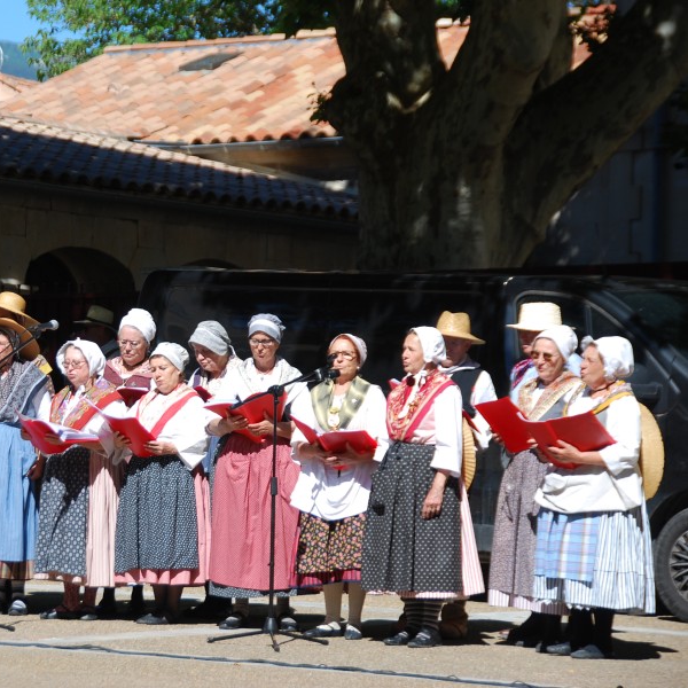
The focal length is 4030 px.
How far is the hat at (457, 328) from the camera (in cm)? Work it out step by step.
Edges: (436, 328), (484, 342)
Physical span ≈ 26.4 cm
Span in pixels = √((484 - 436)² + (342 - 328)²) = 50 px
Depth = focal length · physical span / span in pixels = 4030 · 26.4 / 50 = 2127.8 cm
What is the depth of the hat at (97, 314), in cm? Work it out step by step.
Edges: (74, 321), (114, 325)
Physical span ≈ 27.1 cm
Span in pixels = √((114 - 74)² + (325 - 321)²) = 40 px
Depth = focal length · physical span / span in pixels = 4030 · 27.1 / 40 = 2730.3 cm
